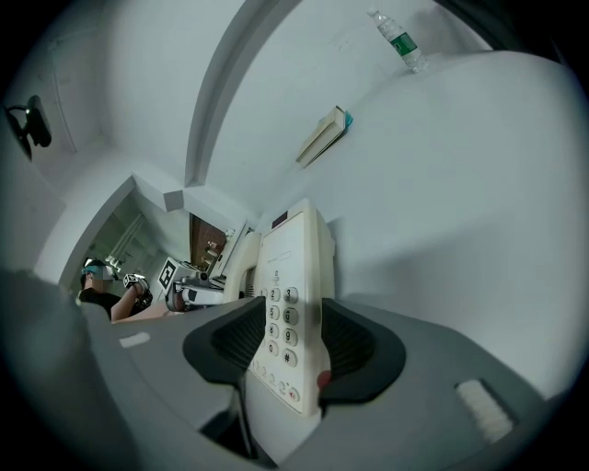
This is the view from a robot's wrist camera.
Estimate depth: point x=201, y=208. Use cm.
139.4 cm
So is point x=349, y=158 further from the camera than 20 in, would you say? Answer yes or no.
no
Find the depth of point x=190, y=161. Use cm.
99.0 cm
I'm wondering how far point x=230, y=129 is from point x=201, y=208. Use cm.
96.2 cm
